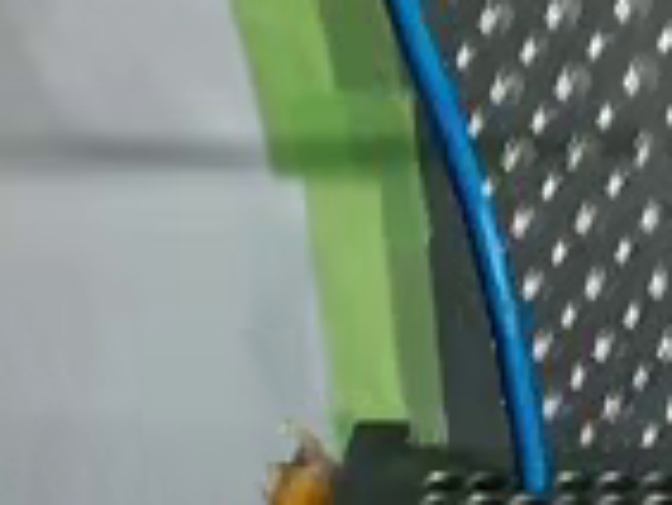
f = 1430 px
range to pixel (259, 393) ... 49.1 cm
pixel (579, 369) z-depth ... 42.6 cm
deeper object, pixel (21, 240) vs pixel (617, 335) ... Pixel (21, 240)
